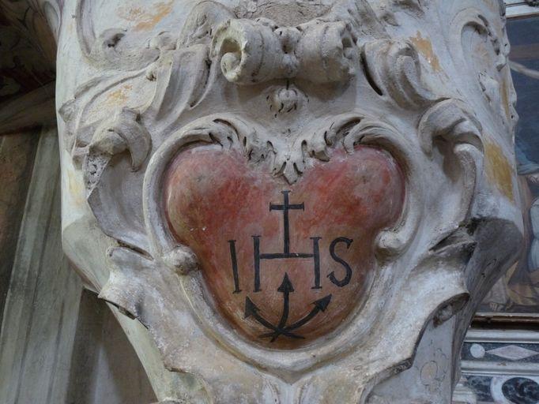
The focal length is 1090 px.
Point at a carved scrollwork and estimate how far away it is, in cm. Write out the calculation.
Pixel: (284, 50)
Endpoints: (212, 49), (352, 54)
Apparent size = √((352 - 212)² + (54 - 49)²) = 140 px
Actual size ≈ 24.1 cm
Distance = focal length · actual size / apparent size = 1090 · 24.1 / 140 = 187.6 cm
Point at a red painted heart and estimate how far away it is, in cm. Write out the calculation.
Pixel: (284, 236)
Endpoints: (171, 229), (372, 243)
Apparent size = √((372 - 171)² + (243 - 229)²) = 201 px
Actual size ≈ 34.8 cm
Distance = focal length · actual size / apparent size = 1090 · 34.8 / 201 = 188.7 cm
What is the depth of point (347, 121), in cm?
191.7
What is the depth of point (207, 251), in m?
1.907
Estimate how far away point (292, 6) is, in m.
2.034
